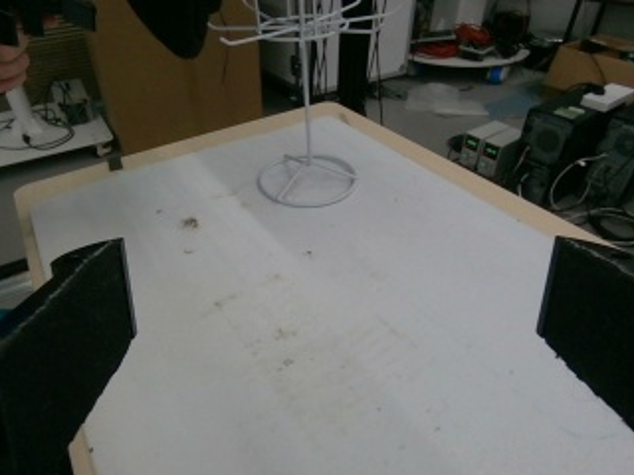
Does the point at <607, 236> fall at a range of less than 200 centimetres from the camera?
Yep
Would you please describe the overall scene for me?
A white tabletop with a pale wooden rim fills most of the view, with some dirty marks on its surface and a white wire stand near its far end. Two dark gripper fingers reach in from the left and right edges. Behind the table is a cluttered workspace with cardboard, cables and electronic equipment on the floor.
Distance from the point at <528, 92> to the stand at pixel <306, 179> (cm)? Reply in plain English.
The 3D distance between the stand at pixel <306, 179> and the point at <528, 92> comes to 270.3 centimetres.
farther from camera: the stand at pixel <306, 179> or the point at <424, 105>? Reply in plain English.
Between the stand at pixel <306, 179> and the point at <424, 105>, the more distant from the lens is the point at <424, 105>.
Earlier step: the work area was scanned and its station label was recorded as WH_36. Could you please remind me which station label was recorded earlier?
It was WH_36.
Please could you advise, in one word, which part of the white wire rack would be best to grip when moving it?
Pole
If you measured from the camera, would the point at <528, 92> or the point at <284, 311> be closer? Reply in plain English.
Of the two, the point at <528, 92> and the point at <284, 311>, the one nearest the camera is the point at <284, 311>.
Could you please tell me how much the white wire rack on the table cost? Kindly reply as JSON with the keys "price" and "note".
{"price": null, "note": "The price can't be told from the photo."}
